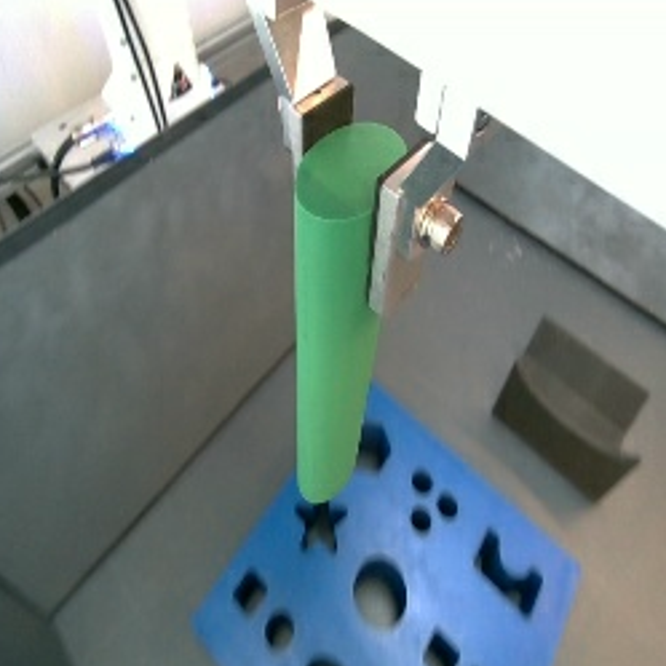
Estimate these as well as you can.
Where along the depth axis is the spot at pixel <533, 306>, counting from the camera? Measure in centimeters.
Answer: Maybe 54.2cm.
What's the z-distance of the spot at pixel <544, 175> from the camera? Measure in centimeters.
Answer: Roughly 58.4cm.
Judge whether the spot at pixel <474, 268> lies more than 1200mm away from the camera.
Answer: no
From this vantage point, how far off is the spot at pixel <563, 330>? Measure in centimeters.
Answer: Maybe 47.8cm.
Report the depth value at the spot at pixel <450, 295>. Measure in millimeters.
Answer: It's about 549mm away.
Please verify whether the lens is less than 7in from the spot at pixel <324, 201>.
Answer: yes
